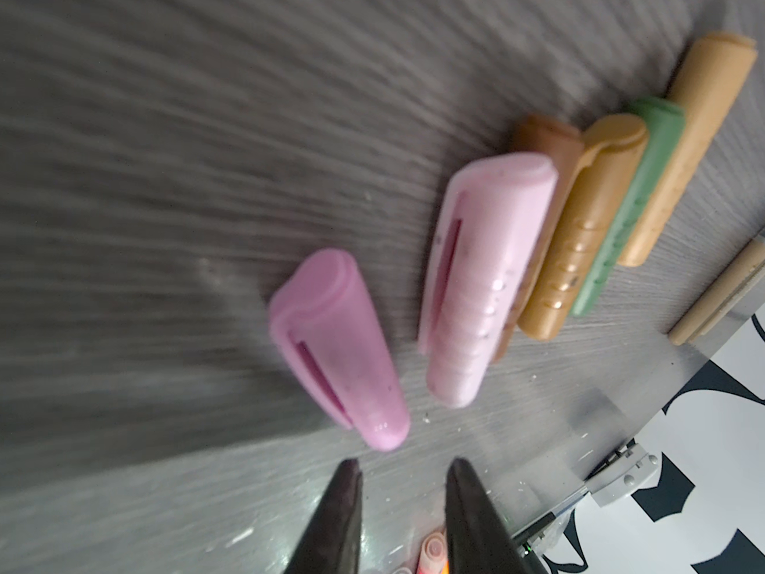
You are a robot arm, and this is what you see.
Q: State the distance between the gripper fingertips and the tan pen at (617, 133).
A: Around 8.9 cm.
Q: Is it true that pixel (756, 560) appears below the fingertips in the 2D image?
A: Yes.
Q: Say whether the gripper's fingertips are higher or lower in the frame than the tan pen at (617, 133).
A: Lower.
